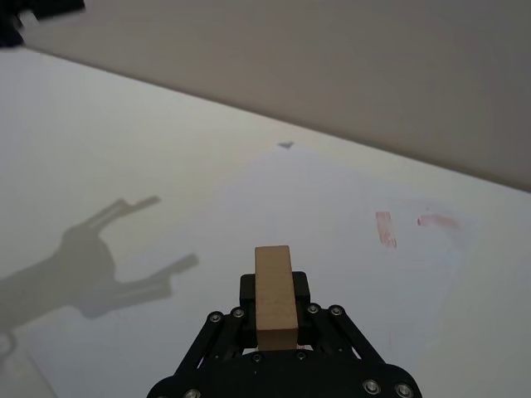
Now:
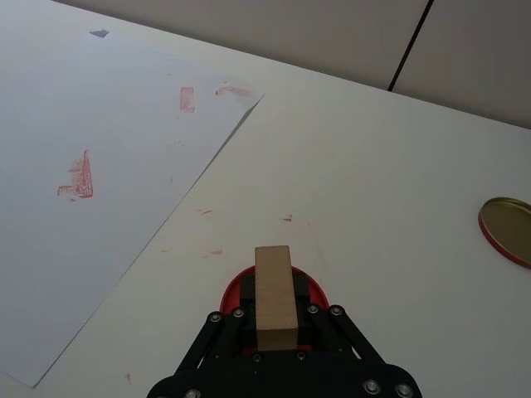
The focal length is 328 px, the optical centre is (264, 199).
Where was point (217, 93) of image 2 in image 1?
[420, 222]
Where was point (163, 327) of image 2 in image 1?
out of view
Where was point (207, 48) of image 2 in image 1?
[394, 161]
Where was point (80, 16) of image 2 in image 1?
[264, 126]
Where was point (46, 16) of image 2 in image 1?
[236, 128]
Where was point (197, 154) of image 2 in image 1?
[412, 309]
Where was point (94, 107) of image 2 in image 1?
[289, 233]
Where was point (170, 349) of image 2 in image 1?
out of view
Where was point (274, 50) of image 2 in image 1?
[475, 167]
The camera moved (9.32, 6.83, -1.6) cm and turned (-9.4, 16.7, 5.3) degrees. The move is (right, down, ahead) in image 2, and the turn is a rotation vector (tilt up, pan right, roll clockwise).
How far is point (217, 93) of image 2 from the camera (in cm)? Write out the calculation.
Same point in image 1: (420, 222)
Lens distortion: small
Without the rotation = (420, 222) rotated by (9.4, -16.7, -5.3) degrees = (314, 159)
Disparity in x = 314 - 217 = 97 px
Pixels from centre = 314 - 264 = 50 px
Depth = (focal length * move right - pixels from centre * move ahead) / disparity = (328 * 9.32 - 50 * (-1.6)) / 97 = (3056.96 - (-80)) / 97 = 3136.96 / 97 = 32.3 cm
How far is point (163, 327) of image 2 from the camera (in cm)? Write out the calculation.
Same point in image 1: out of view, so can't triangulate
Depth by eye ≈ 18.2 cm
